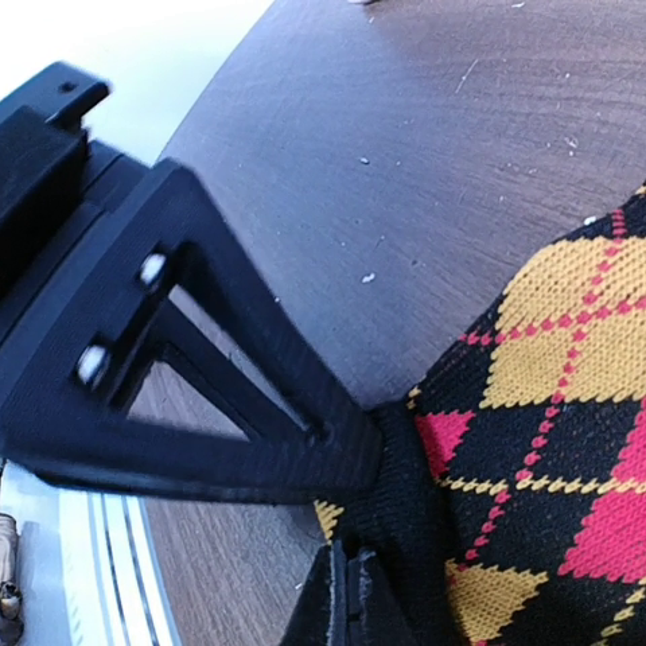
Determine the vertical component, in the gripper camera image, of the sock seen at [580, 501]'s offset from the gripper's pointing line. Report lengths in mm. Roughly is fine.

28 up

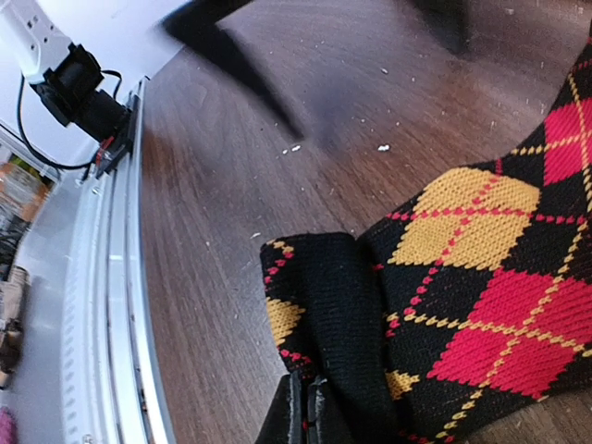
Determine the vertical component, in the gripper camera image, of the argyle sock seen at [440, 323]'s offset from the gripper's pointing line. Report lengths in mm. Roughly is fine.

26 up

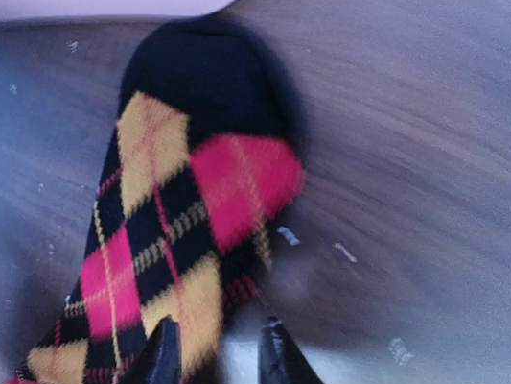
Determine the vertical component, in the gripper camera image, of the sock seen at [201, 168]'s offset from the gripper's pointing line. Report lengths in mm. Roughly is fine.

39 up

